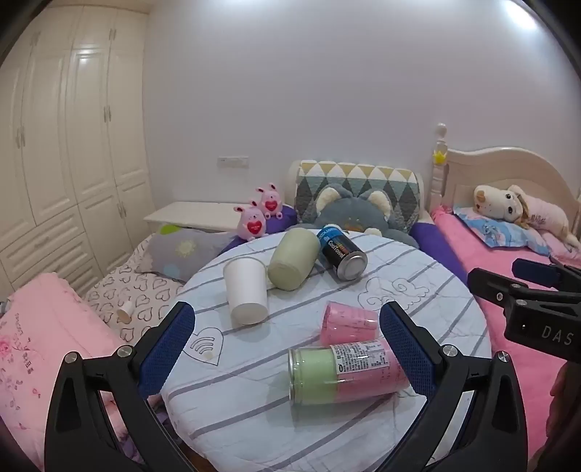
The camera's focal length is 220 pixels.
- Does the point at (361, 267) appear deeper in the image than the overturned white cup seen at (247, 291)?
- Yes
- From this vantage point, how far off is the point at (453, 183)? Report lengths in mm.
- 1004 mm
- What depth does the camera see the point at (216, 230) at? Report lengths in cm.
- 125.1 cm
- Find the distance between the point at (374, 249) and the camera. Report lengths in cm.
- 49.0 cm
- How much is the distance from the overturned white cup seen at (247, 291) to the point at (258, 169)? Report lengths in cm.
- 123.0 cm
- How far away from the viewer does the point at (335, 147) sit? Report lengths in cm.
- 119.5 cm
